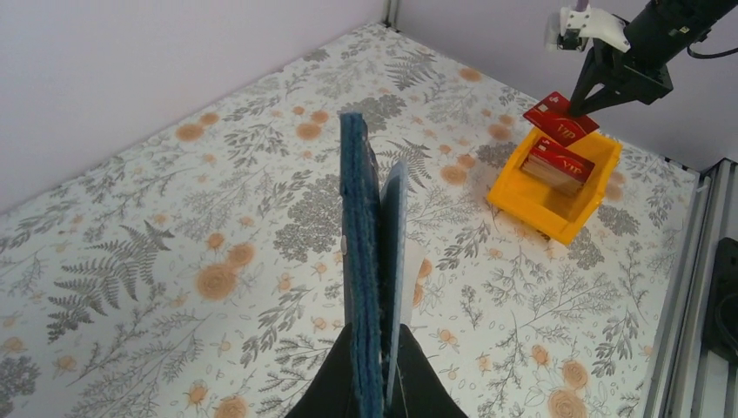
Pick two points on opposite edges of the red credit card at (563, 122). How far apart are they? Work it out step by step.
Physical span ≈ 7.8 cm
Edges: (538, 102), (582, 138)
Apparent span = √((582 − 538)² + (138 − 102)²) = 57 px
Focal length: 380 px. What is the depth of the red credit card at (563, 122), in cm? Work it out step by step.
Distance from the camera = focal length × physical span ÷ apparent span = 380 × 7.8 ÷ 57 = 52.0 cm
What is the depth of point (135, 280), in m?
0.420
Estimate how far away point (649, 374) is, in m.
0.415
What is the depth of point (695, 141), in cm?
67.4
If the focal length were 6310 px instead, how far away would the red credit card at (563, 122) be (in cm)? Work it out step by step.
Distance from the camera = focal length × physical span ÷ apparent span = 6310 × 7.8 ÷ 57 = 863.5 cm
